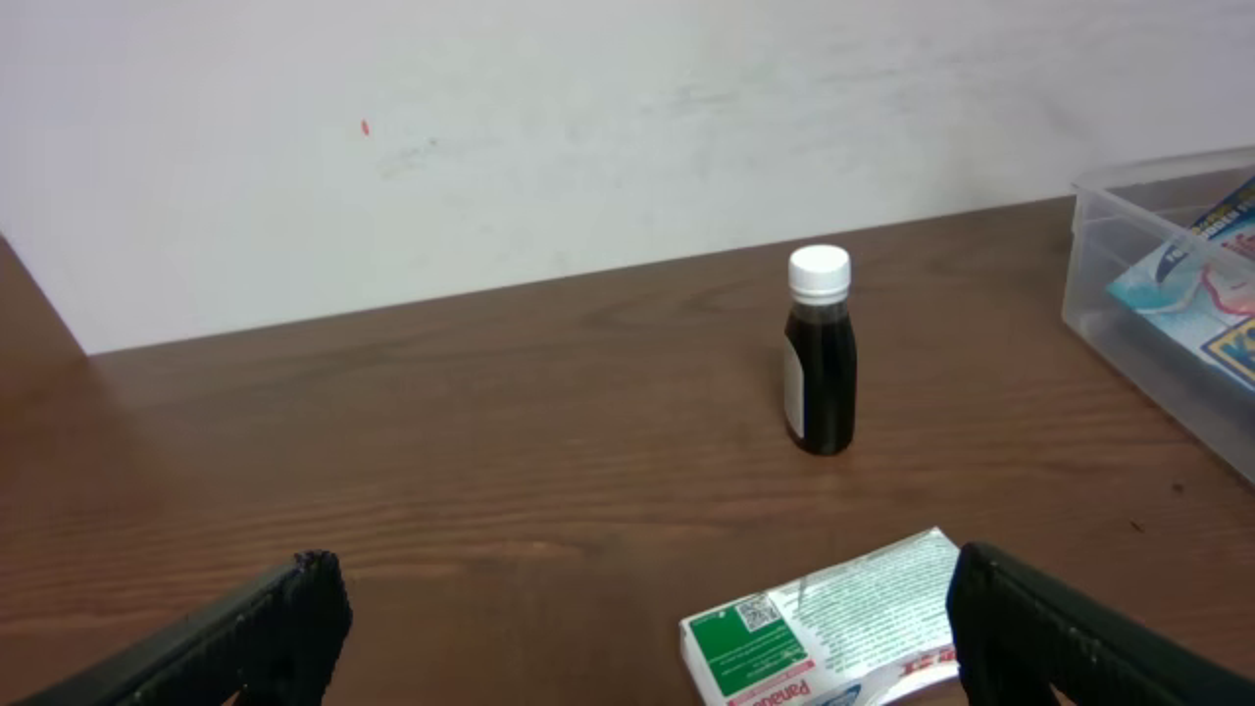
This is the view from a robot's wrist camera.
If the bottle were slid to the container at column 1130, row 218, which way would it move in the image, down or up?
up
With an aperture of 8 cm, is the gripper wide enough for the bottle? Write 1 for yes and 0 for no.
1
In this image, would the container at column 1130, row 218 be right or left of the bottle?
right
